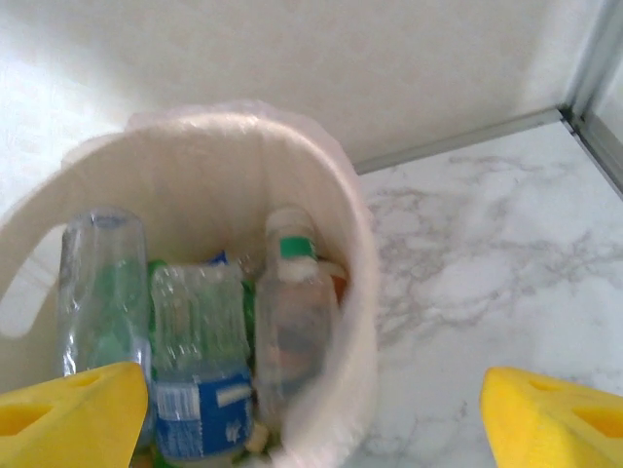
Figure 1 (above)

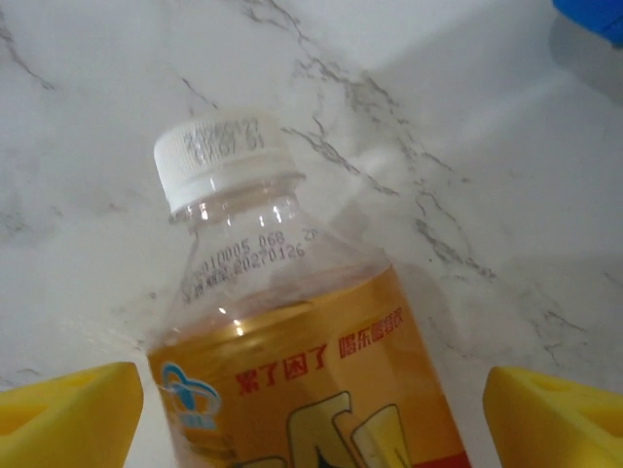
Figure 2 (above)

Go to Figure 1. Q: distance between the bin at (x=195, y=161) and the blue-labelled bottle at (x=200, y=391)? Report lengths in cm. distance from the bin at (x=195, y=161) to the blue-labelled bottle at (x=200, y=391) is roughly 17.5 cm
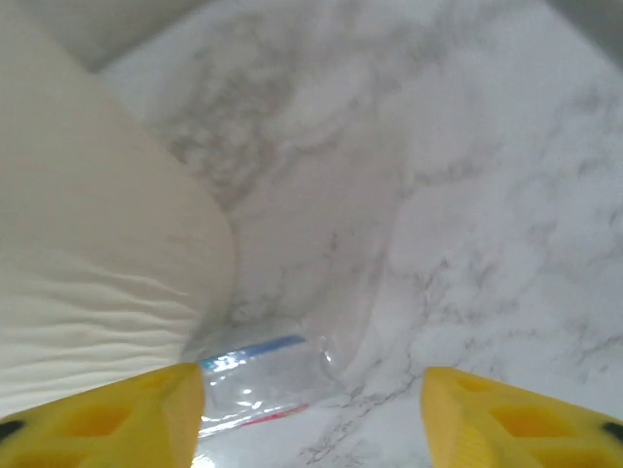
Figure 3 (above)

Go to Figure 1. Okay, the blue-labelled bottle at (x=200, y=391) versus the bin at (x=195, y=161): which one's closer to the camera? In the comparison between the blue-labelled bottle at (x=200, y=391) and the bin at (x=195, y=161), the closer to the camera is the blue-labelled bottle.
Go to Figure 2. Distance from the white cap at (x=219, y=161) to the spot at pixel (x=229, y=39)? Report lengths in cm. The distance separating the spot at pixel (x=229, y=39) and the white cap at (x=219, y=161) is roughly 3.8 cm.
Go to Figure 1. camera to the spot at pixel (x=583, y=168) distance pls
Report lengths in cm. From where the picture was taken, the spot at pixel (x=583, y=168) is about 51.4 cm away.
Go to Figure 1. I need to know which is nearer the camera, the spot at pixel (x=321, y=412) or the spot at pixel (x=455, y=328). Out of the spot at pixel (x=321, y=412) and the spot at pixel (x=455, y=328), closest to the camera is the spot at pixel (x=321, y=412).
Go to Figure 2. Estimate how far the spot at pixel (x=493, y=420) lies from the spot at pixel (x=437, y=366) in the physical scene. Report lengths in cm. Taking depth into account, the spot at pixel (x=437, y=366) and the spot at pixel (x=493, y=420) are 2.8 cm apart.
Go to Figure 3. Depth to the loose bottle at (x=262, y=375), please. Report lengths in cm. The photo places the loose bottle at (x=262, y=375) at a depth of 31.1 cm.
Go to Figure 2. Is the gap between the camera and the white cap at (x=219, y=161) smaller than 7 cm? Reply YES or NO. NO
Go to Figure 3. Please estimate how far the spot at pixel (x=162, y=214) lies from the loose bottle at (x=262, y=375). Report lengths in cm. The direct distance between the spot at pixel (x=162, y=214) and the loose bottle at (x=262, y=375) works out to 15.6 cm.
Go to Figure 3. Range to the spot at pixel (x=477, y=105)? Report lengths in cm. The scene depth at the spot at pixel (x=477, y=105) is 33.2 cm.
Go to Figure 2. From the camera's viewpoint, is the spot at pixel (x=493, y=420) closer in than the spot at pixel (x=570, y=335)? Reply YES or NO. YES
